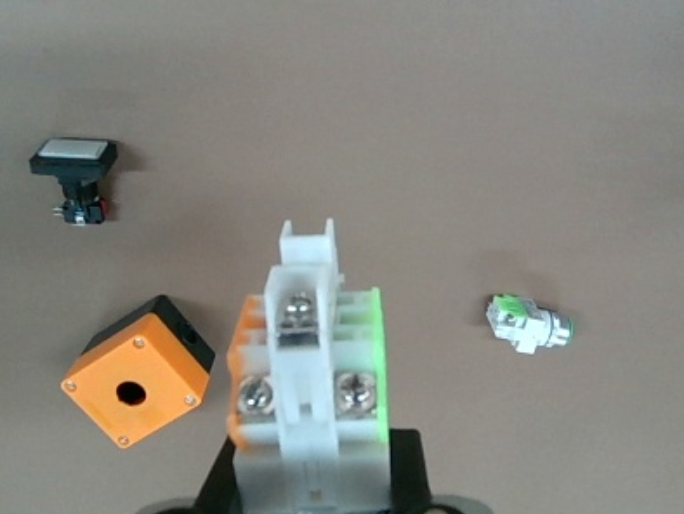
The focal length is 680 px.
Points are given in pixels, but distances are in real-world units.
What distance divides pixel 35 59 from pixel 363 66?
0.227 metres

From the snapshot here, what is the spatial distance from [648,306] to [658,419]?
0.118m

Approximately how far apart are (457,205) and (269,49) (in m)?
0.180

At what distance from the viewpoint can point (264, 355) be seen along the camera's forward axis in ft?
0.438

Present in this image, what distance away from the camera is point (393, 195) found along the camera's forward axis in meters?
0.505

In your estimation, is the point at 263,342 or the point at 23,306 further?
the point at 23,306

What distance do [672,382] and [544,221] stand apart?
19.9 cm

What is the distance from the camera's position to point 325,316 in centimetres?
12.5

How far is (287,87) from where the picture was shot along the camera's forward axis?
47.0 cm

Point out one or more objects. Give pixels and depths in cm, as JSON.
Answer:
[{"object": "red button", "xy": [306, 374], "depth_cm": 12.4}, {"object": "white square cap", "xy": [73, 160], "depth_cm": 46.1}]

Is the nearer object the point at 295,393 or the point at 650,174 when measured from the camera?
the point at 295,393

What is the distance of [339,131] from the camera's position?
48.3 centimetres

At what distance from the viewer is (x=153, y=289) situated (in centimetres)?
53.9

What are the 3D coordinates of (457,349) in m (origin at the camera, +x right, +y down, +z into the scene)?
(0.096, 0.077, 0.563)

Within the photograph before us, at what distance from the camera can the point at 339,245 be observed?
20.57 inches

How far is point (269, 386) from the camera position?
0.431ft

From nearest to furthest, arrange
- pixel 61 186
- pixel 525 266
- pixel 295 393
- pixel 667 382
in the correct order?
1. pixel 295 393
2. pixel 61 186
3. pixel 525 266
4. pixel 667 382

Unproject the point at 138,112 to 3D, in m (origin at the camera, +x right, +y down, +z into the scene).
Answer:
(-0.145, -0.104, 0.478)
